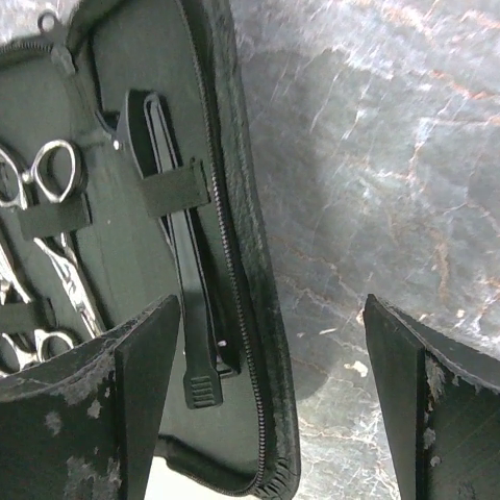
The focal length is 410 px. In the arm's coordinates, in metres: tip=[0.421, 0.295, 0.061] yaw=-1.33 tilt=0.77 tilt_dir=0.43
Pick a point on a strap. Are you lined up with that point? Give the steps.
Strap: pixel (44, 219)
Where the gripper would land if lowered vertically: (271, 307)
Gap right in the picture: about -0.121 m
Gap up in the picture: about 0.032 m
Picture right, in the arm's axes = (cos(yaw), sin(yaw)) = (cos(-1.33), sin(-1.33)) = (0.238, -0.971)
Picture up, in the arm's axes = (-sin(yaw), cos(yaw)) = (0.971, 0.238)
Move = gap right * picture right + gap up * picture up = -0.121 * (0.238, -0.971) + 0.032 * (0.971, 0.238) = (0.002, 0.125) m
New position = tip + move = (0.421, 0.295) + (0.002, 0.125) = (0.423, 0.420) m
Length of the move = sqrt(0.002^2 + 0.125^2) = 0.125 m
Lined up (within 0.02 m)? 0.125 >= 0.02, so no
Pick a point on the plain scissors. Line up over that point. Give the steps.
Plain scissors: pixel (65, 263)
Where the gripper would land if lowered vertically: (271, 307)
Gap right in the picture: about -0.115 m
Gap up in the picture: about 0.009 m
Picture right, in the arm's axes = (cos(yaw), sin(yaw)) = (cos(-1.33), sin(-1.33)) = (0.238, -0.971)
Picture up, in the arm's axes = (-sin(yaw), cos(yaw)) = (0.971, 0.238)
Move = gap right * picture right + gap up * picture up = -0.115 * (0.238, -0.971) + 0.009 * (0.971, 0.238) = (-0.019, 0.114) m
New position = tip + move = (0.421, 0.295) + (-0.019, 0.114) = (0.402, 0.409) m
Length of the move = sqrt((-0.019)^2 + 0.114^2) = 0.116 m
Already lined up (within 0.02 m)? 0.116 >= 0.02, so no
